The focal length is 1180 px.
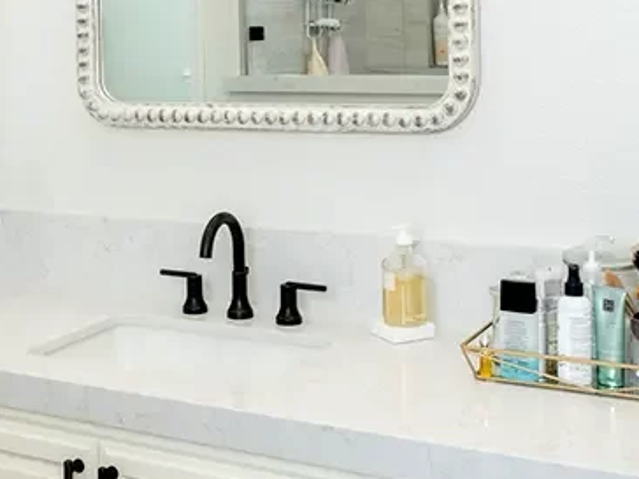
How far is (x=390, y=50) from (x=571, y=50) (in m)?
0.29

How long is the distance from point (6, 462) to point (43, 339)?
247 mm

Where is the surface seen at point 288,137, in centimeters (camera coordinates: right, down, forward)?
(-5, -18, 208)

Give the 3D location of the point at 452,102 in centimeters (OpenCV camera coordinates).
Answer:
(21, -22, 191)

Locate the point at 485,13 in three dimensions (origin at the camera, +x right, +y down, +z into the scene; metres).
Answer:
(0.26, -0.36, 1.90)

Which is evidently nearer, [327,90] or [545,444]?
[545,444]

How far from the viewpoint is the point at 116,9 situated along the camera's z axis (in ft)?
7.26

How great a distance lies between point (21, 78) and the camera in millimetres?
2328

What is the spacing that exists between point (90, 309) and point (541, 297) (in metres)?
0.87

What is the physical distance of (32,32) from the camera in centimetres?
230

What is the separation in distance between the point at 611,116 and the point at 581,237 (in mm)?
193

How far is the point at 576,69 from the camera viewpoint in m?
1.85

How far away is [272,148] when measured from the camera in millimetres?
2103

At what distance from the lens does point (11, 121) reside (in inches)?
92.5

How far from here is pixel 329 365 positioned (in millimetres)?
1783

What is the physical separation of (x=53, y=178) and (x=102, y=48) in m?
0.28

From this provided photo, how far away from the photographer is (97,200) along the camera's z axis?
2.28 m

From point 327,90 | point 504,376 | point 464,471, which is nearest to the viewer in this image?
point 464,471

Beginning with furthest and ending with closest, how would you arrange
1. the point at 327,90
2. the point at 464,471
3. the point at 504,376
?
1. the point at 327,90
2. the point at 504,376
3. the point at 464,471

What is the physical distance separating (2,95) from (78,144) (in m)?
0.21

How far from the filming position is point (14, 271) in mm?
2372

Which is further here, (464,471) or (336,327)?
(336,327)
